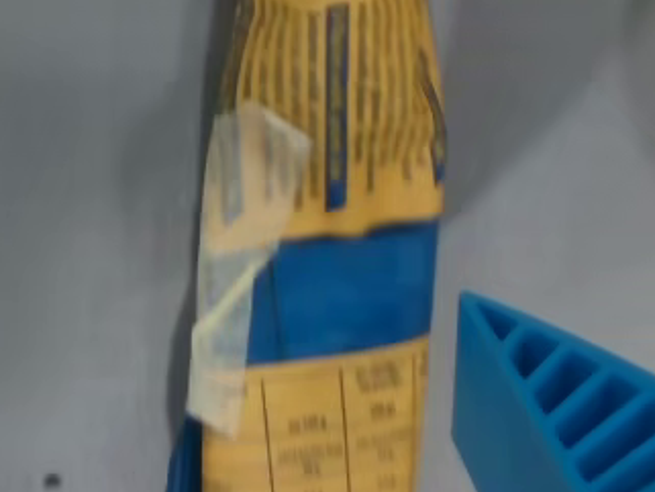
The spot at <451, 166> appears at a camera distance of 0.23 m.
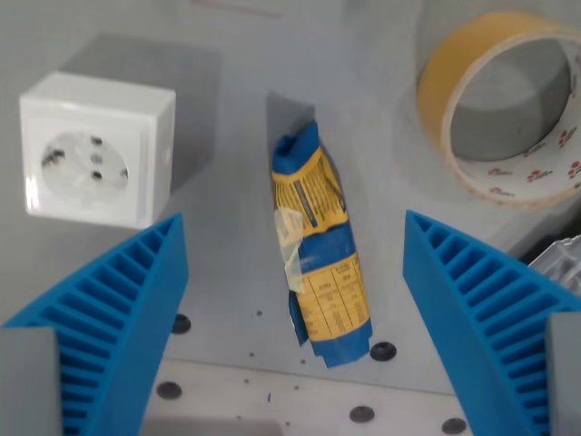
The spot at <185, 34> appears at a camera distance of 0.28 m.
